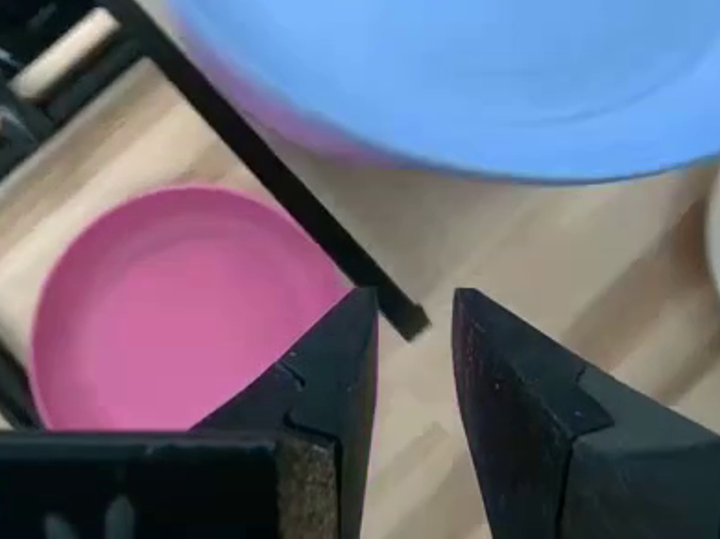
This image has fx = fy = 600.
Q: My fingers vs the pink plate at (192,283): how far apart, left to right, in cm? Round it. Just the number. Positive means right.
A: -12
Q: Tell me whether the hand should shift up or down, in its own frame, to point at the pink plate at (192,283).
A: down
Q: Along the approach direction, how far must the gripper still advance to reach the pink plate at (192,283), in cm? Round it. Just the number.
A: 25
